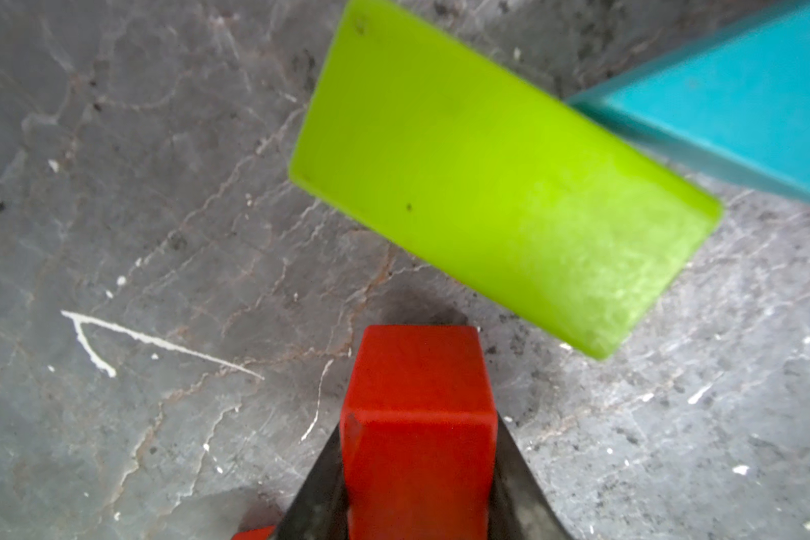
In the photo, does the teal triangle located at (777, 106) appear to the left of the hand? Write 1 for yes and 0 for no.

0

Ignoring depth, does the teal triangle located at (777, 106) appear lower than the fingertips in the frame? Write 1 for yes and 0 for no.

0

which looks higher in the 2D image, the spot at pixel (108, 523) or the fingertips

the fingertips

